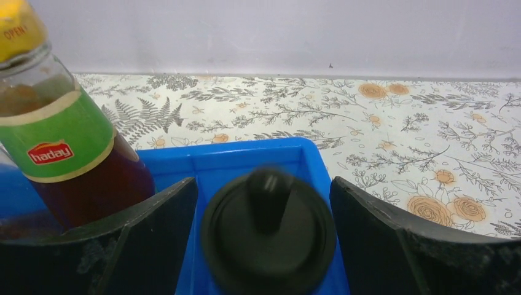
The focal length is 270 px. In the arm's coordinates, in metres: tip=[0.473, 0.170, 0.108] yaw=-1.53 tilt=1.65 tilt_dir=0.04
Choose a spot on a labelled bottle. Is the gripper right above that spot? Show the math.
Labelled bottle: pixel (83, 169)
Where the gripper would land: (263, 258)
Error right in the picture ≈ -0.078 m
Error up in the picture ≈ -0.016 m (measured in the arm's xy plane; from this camera angle, the point appears above the landing spot)
Picture right, in the arm's axes = (cos(yaw), sin(yaw)) = (cos(-1.53), sin(-1.53)) = (0.041, -0.999)
Picture up, in the arm's axes = (-sin(yaw), cos(yaw)) = (0.999, 0.041)
Move = error right × picture right + error up × picture up = -0.078 × (0.041, -0.999) + (-0.016) × (0.999, 0.041) = (-0.019, 0.077) m
New position = tip + move = (0.473, 0.170) + (-0.019, 0.077) = (0.454, 0.247) m
Distance to move = √((-0.019)² + 0.077²) = 0.079 m
Lined up (within 0.02 m)? 0.079 ≥ 0.02, so no
